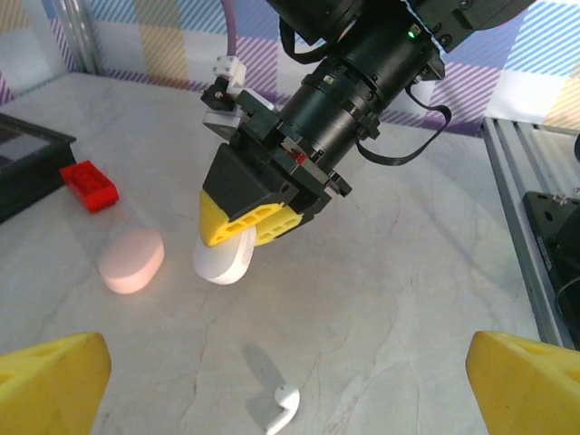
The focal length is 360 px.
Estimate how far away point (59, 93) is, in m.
0.57
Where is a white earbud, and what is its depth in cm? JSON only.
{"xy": [291, 400], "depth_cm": 22.2}
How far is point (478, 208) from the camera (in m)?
0.39
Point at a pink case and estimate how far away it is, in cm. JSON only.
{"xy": [132, 259], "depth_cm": 28.4}
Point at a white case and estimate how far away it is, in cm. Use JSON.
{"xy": [224, 261], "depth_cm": 26.9}
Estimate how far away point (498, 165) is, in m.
0.47
